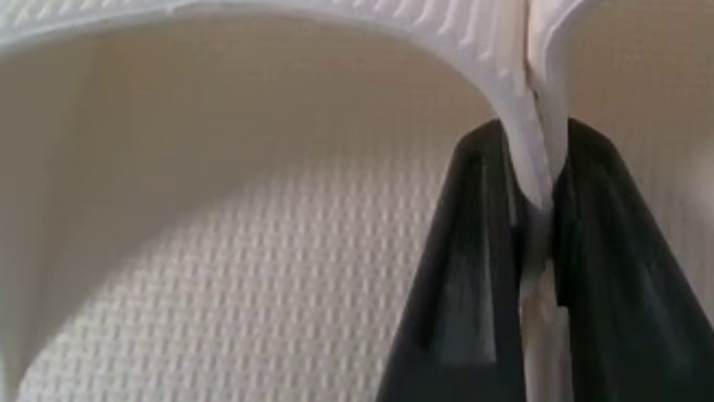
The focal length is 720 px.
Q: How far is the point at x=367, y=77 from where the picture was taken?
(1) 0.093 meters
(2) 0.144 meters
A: 2
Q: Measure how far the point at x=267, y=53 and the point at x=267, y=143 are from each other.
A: 0.018 meters
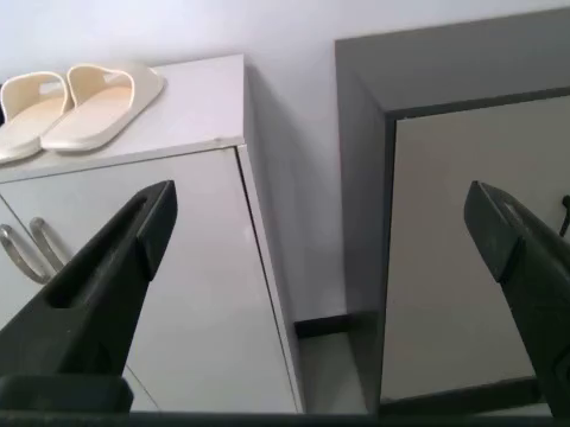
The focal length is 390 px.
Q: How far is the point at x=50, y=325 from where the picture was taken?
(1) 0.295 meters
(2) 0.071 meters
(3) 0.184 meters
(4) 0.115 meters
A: 2
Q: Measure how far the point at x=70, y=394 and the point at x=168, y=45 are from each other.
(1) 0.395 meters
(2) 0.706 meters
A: 2
